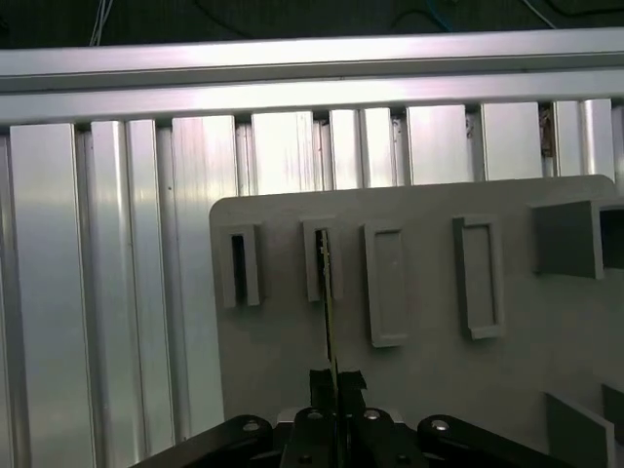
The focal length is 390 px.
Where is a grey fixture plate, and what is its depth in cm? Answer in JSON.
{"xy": [551, 340], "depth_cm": 19.3}
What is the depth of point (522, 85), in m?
0.20
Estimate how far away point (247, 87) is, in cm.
19.5
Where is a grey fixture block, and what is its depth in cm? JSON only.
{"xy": [579, 234], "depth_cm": 16.6}
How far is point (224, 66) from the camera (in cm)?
19.4
